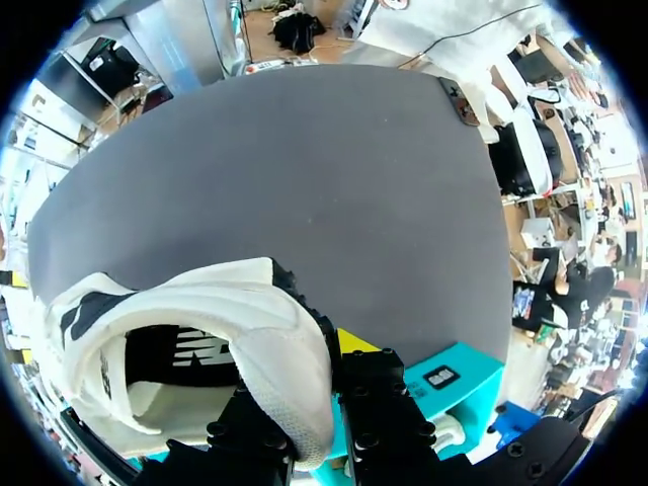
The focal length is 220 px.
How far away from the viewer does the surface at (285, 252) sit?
Roughly 32.0cm from the viewpoint.
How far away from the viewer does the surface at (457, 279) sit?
Roughly 36.6cm from the viewpoint.
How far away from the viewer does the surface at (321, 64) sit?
Roughly 33.0cm from the viewpoint.
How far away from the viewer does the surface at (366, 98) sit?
Roughly 34.2cm from the viewpoint.
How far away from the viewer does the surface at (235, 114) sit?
Roughly 30.7cm from the viewpoint.
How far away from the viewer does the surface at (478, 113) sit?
Roughly 42.0cm from the viewpoint.
